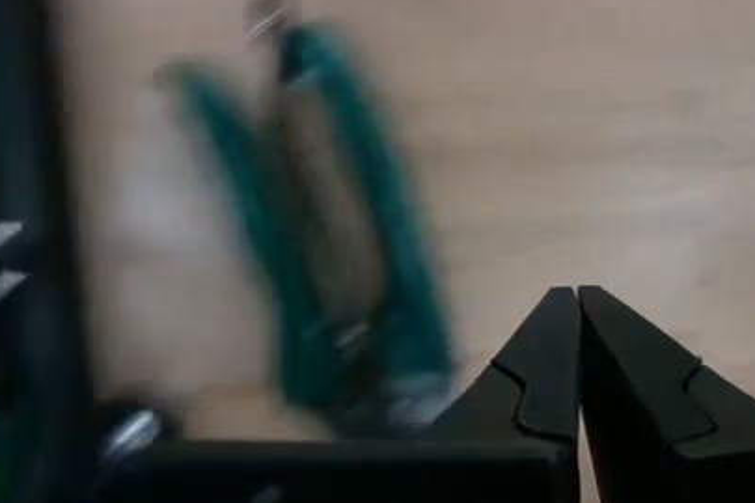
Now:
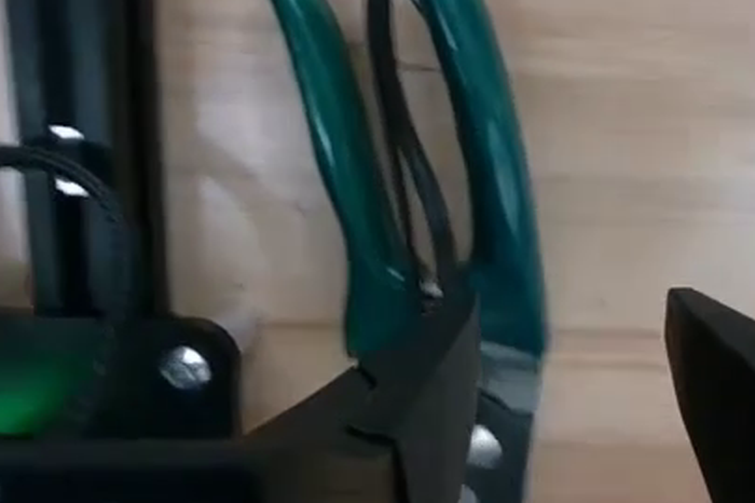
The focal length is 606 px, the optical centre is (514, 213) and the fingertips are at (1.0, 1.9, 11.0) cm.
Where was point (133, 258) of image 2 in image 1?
[67, 343]
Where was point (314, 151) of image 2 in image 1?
[231, 233]
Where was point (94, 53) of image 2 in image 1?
[20, 160]
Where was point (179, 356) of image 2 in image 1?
[118, 435]
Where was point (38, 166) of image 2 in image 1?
out of view
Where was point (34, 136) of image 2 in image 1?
out of view
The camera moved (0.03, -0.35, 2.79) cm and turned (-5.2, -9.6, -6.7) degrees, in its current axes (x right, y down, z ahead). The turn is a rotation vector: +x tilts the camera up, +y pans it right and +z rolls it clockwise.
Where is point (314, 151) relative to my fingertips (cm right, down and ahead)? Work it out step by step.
In image 1: (231, 233)
Lens distortion: small
Without the rotation = (231, 233) rotated by (5.2, 9.6, 6.7) degrees = (349, 153)
Shift in x = 349 − 314 = 35 px
Pixels from centre = 349 − 514 = -165 px
Depth = (focal length × move right − pixels from centre × move ahead) ÷ shift = (606 × 0.03 − (-165) × 2.79) ÷ 35 = (18.18 − (-460.35)) ÷ 35 = 478.53 ÷ 35 = 13.7 cm
Right of the camera = (x − centre x) × depth ÷ focal length = (314 − 514) × 13.7 ÷ 606 = -4.5 cm
Down from the camera = (y − centre y) × depth ÷ focal length = (151 − 213) × 13.7 ÷ 606 = -1.4 cm
Offset = (right, down, depth) − fingertips = (-4.5, -1.4, 13.7) − (1.0, 1.9, 11.0) = (-5.5, -3.3, 2.7) cm
Would closing now pinch that exact spot? no
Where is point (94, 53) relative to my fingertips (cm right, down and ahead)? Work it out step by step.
In image 1: (20, 160)
Lens distortion: small
Without the rotation = (20, 160) rotated by (5.2, 9.6, 6.7) degrees = (175, 66)
Shift in x = 175 − 94 = 81 px
Pixels from centre = 175 − 514 = -339 px
Depth = (focal length × move right − pixels from centre × move ahead) ÷ shift = (606 × 0.03 − (-339) × 2.79) ÷ 81 = (18.18 − (-945.81)) ÷ 81 = 963.99 ÷ 81 = 11.9 cm
Right of the camera ≈ -8.4 cm
Down from the camera ≈ -3.2 cm
Offset = (right, down, depth) − fingertips = (-8.4, -3.2, 11.9) − (1.0, 1.9, 11.0) = (-9.4, -5.1, 0.9) cm
Would closing now pinch that exact spot? no
